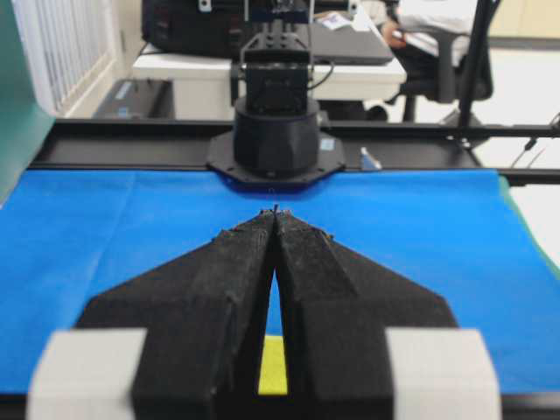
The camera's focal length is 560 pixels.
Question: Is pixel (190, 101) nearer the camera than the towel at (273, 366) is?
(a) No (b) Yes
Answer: a

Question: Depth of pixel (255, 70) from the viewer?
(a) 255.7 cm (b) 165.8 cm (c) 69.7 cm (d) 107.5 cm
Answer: c

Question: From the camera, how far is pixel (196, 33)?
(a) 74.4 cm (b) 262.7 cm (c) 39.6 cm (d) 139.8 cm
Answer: d

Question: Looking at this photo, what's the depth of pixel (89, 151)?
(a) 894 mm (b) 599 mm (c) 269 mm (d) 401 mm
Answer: a

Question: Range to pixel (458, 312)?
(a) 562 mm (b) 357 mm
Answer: a

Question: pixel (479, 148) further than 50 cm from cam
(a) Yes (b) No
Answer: a

